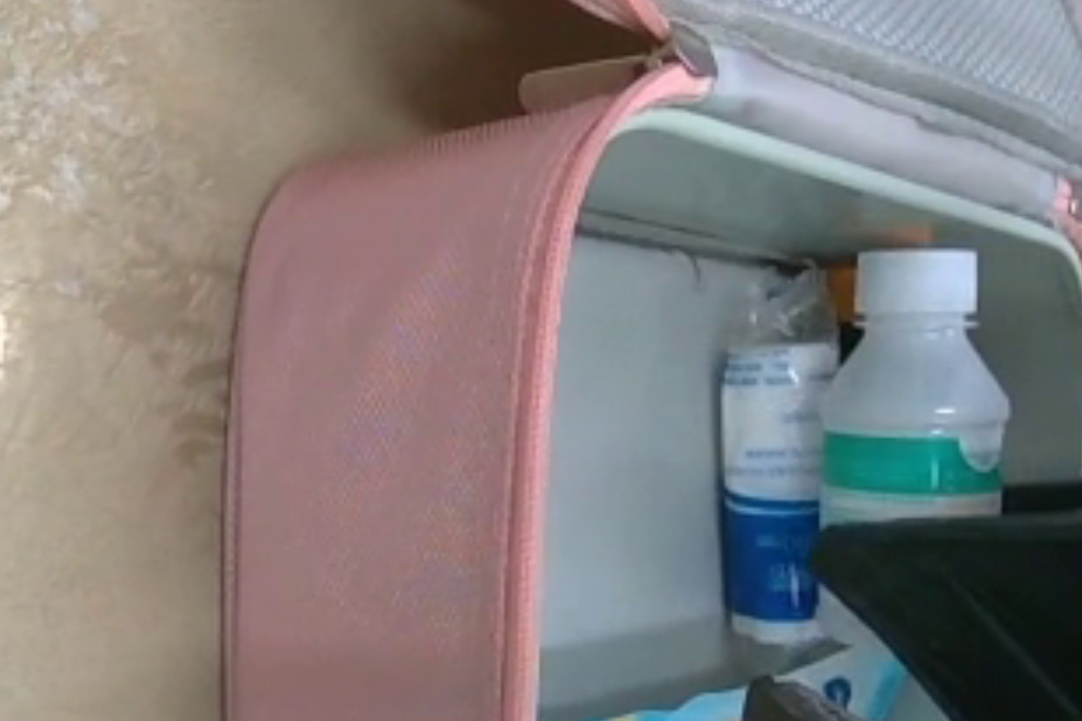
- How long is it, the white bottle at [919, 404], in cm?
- My estimate is 6.6 cm.
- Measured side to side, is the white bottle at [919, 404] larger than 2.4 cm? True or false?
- true
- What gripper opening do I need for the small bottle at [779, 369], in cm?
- It's about 2.5 cm across.
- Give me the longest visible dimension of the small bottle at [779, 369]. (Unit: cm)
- It measures roughly 10.1 cm.
